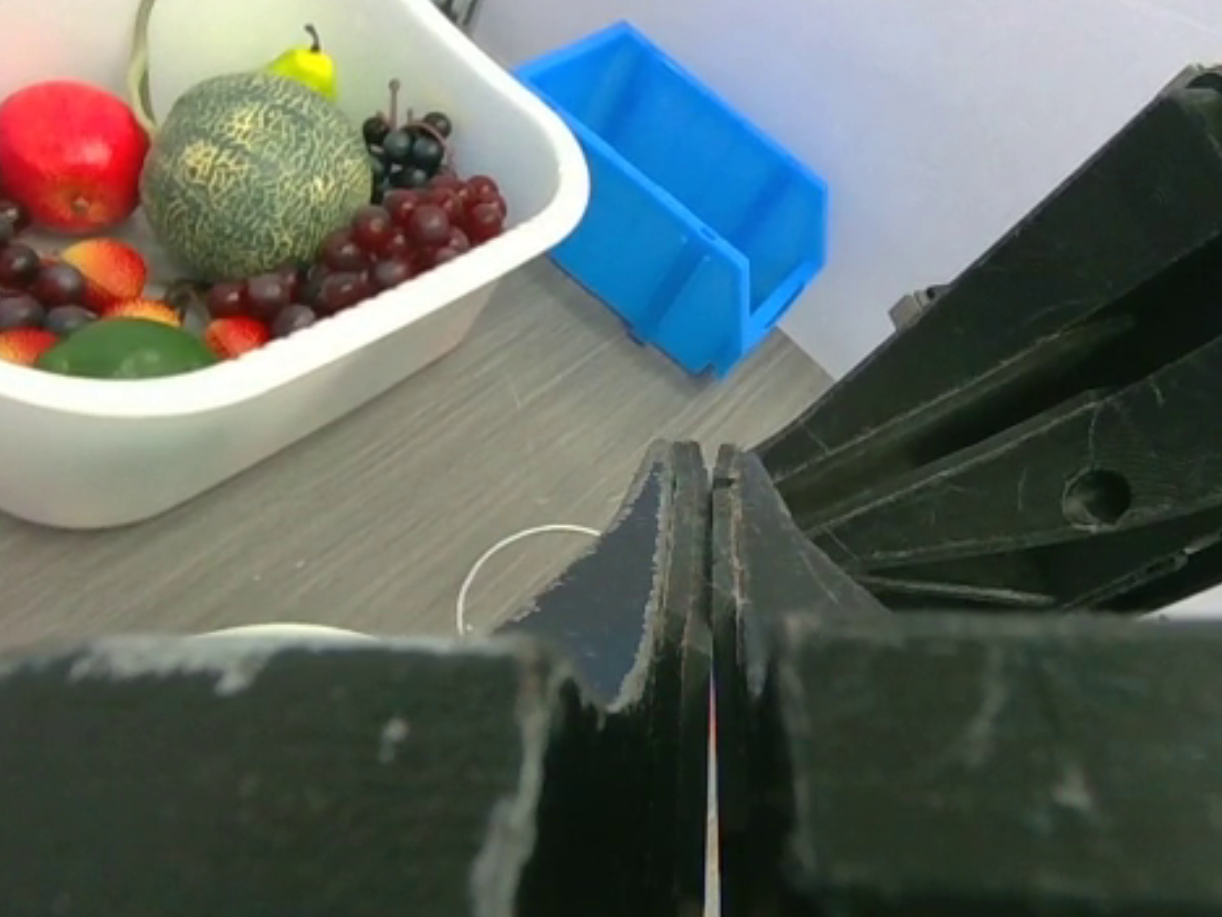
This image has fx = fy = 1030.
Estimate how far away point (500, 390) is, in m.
0.648
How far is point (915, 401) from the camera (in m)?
0.160
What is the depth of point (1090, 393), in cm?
15.0
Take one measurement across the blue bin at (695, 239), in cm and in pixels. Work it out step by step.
Real span: about 17.7 cm
Opposite edges: (579, 280), (722, 103)
Apparent span = sqrt((722 - 579)^2 + (280 - 103)^2) = 228 px
